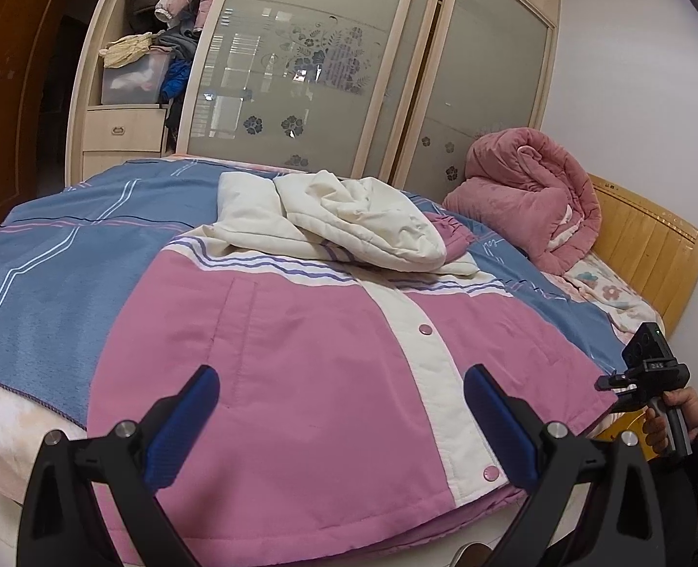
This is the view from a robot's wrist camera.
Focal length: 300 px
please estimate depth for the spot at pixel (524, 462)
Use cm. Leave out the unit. 6.3
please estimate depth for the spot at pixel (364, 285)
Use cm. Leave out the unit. 35.4
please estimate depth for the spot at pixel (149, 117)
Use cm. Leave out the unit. 91.3
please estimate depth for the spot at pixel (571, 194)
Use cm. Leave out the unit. 95.7
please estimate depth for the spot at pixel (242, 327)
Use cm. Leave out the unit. 22.3
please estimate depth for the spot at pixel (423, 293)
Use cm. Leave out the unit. 39.0
